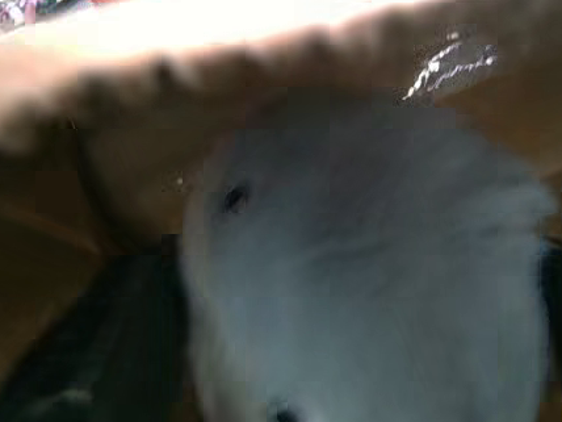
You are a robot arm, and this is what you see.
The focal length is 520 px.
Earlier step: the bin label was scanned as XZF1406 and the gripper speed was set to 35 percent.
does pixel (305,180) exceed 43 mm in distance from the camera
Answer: yes
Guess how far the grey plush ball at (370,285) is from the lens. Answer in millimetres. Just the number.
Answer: 81
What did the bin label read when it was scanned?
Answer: The bin label read XZF1406.
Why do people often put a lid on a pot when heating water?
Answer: A lid keeps heat in, so the water boils sooner.
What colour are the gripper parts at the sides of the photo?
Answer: The gripper parts at the sides are black.
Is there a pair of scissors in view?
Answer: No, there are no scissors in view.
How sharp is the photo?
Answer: Blurry and soft.
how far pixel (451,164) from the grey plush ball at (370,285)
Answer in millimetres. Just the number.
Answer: 24
